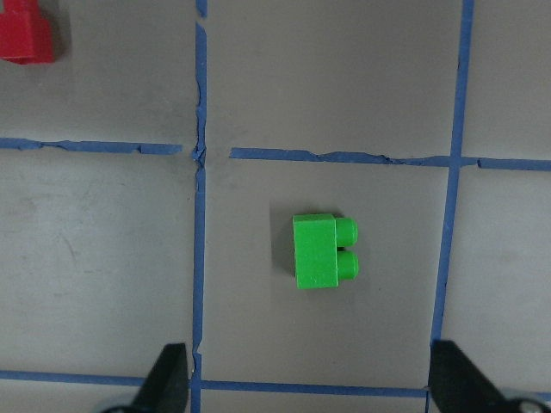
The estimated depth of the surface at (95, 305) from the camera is 40.0 cm.
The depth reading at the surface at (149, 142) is 37.4 cm.
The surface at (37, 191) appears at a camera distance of 38.2 cm.
